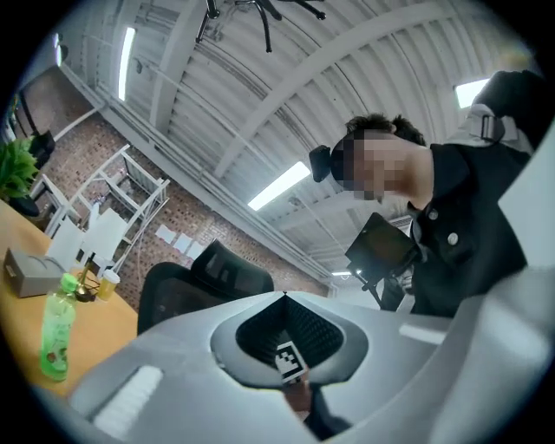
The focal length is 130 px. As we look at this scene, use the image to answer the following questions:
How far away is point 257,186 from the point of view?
249.3 cm

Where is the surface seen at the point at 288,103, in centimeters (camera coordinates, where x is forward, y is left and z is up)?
(126.6, -10.0, 148.0)

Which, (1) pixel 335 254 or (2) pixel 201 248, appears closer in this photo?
(2) pixel 201 248

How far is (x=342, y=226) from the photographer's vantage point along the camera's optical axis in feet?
8.695

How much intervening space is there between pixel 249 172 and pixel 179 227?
1.604 m

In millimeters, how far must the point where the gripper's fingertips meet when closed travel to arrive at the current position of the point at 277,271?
3281

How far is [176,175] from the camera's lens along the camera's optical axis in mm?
2076

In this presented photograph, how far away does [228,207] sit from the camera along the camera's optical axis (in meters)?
2.673

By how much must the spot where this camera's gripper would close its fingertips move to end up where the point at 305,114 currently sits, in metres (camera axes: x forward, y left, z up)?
(1.208, -0.306, 1.414)

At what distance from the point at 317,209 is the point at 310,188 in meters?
0.398

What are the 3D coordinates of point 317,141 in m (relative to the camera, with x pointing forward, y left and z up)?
(1.554, -0.506, 1.109)

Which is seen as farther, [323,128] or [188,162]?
[188,162]

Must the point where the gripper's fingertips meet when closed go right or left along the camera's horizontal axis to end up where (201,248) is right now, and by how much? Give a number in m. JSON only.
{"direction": "left", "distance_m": 1.443}

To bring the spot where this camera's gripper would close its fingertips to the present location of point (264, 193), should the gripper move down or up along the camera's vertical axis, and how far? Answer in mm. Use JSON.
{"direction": "up", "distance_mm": 478}

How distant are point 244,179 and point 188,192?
1.151 m

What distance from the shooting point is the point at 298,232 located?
3221 mm

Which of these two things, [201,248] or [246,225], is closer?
[201,248]

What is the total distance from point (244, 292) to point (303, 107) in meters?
1.906

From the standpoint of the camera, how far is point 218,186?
2.220 metres

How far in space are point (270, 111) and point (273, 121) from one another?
0.296 meters

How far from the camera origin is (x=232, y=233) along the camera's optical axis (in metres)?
2.662

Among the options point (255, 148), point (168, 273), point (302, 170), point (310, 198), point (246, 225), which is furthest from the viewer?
point (246, 225)

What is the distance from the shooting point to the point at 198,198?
2299 mm

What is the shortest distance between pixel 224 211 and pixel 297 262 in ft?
7.849

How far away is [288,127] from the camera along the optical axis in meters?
1.515

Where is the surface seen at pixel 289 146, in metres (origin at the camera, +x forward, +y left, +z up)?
(1.729, -0.131, 1.118)

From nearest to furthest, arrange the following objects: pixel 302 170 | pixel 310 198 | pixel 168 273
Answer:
pixel 168 273 → pixel 302 170 → pixel 310 198
